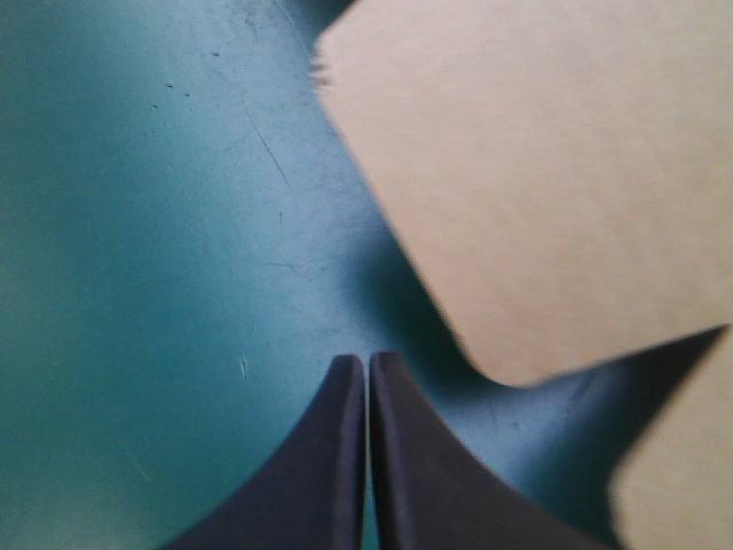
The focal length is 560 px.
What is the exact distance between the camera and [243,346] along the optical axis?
0.24 m

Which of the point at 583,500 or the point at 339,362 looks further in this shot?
the point at 583,500

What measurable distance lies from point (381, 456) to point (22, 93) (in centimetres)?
27.7

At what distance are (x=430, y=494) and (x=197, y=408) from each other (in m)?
0.18

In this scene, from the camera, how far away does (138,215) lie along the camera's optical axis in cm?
26.2

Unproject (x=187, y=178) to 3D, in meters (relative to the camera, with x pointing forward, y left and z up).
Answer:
(0.270, 0.083, 0.033)

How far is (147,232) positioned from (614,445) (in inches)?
8.75

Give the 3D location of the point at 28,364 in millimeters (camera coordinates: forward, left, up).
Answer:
(237, 138, -49)

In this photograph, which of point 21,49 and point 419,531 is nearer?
point 419,531

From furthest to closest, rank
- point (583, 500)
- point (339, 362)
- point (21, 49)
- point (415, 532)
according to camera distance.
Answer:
point (21, 49) → point (583, 500) → point (339, 362) → point (415, 532)

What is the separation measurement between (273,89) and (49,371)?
0.17m

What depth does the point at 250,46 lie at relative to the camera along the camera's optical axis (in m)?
0.30

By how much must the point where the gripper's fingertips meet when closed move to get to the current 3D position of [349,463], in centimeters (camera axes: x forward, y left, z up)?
(-4.3, 0.3, 0.2)

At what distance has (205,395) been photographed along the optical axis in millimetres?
236

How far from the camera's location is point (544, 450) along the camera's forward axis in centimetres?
23.5

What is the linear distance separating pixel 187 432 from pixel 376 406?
0.16m

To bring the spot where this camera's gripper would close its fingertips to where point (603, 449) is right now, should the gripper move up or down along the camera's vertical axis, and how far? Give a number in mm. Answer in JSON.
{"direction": "down", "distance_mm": 53}

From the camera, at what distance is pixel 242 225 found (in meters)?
0.26

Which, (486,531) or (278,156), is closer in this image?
(486,531)

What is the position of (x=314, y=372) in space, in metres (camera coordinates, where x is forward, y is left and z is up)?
(0.241, 0.020, -0.054)

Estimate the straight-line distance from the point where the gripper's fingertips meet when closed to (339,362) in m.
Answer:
0.01

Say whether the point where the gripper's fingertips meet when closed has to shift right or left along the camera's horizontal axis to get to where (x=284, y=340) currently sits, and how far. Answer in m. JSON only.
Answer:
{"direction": "left", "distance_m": 0.035}

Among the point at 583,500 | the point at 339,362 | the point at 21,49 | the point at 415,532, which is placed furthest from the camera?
the point at 21,49

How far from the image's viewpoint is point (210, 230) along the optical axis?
10.28 inches

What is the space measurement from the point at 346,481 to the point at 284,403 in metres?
0.17

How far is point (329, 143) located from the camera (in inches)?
11.05

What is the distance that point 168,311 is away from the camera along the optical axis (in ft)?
0.81
